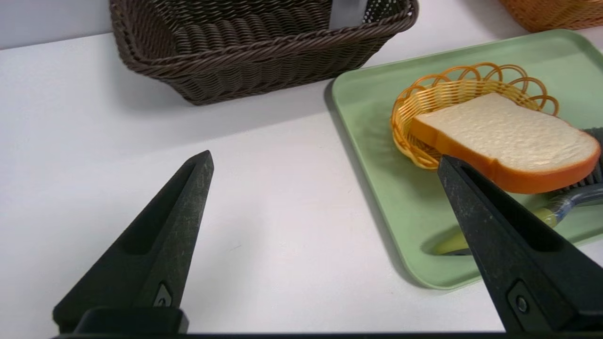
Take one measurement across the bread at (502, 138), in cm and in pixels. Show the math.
Physical size ≈ 13.1 cm
Endpoints: (446, 107), (579, 180)
Size in the image = √((579 - 446)² + (180 - 107)²) = 152 px
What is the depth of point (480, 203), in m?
0.092
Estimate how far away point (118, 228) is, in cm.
29.8
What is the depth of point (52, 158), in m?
0.330
